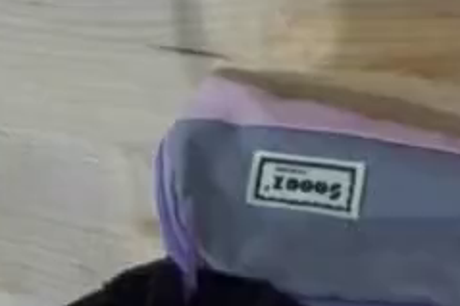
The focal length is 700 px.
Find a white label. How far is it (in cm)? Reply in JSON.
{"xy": [314, 183], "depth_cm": 24.4}
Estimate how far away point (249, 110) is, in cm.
26.5
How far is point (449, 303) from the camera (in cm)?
22.5
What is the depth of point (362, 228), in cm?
23.7
